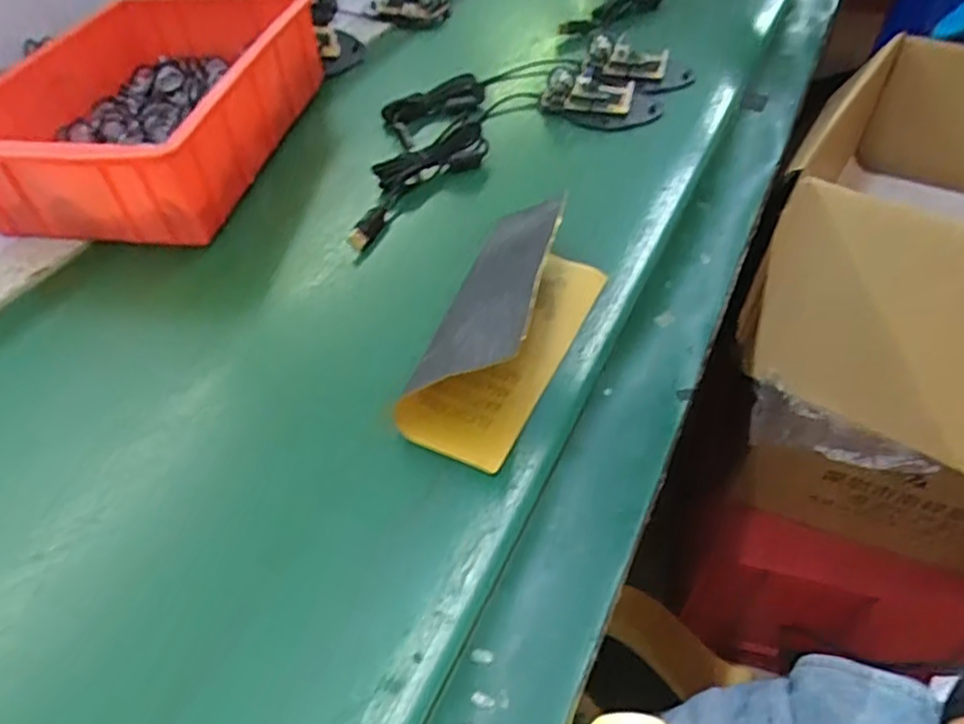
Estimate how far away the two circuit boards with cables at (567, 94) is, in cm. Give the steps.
Edges: (349, 235), (695, 78)
Physical span ≈ 33.8 cm
Span in pixels = √((695 − 349)² + (235 − 78)²) = 380 px
Focal length ≈ 670 px
Distance = focal length × physical span / span in pixels = 670 × 33.8 / 380 = 59.6 cm
